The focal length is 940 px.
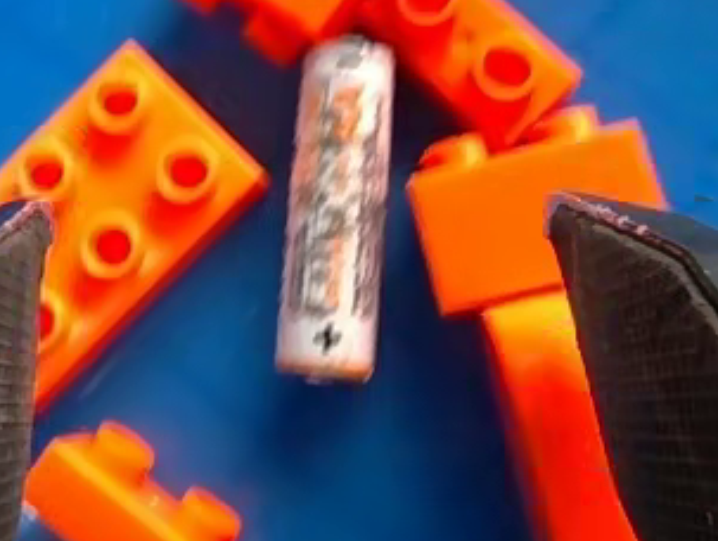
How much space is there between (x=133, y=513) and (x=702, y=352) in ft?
0.246

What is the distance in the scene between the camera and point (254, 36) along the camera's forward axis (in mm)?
139

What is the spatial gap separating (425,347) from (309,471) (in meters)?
0.023

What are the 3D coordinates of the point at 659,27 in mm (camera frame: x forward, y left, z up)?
(137, -42, 35)

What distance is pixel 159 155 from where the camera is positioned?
0.429ft

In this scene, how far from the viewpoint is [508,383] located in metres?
0.116

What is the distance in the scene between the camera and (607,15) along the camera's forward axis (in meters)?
0.138

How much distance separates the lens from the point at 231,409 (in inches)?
5.22

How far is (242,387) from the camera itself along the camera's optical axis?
133 millimetres

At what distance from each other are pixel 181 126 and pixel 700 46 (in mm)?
74

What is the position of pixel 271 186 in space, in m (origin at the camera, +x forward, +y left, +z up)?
(0.138, 0.013, 0.012)

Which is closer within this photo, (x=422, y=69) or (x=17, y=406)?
(x=17, y=406)

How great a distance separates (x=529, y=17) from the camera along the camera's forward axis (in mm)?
139

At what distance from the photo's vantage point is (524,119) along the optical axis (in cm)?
13.2

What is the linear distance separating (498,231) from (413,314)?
19 mm

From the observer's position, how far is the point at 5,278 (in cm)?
8.4

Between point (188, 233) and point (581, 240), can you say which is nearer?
point (581, 240)

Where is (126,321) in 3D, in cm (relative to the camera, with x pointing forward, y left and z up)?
(13.4, 3.3, -0.7)

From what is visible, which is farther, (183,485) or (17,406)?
(183,485)

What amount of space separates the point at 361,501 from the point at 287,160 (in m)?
0.049
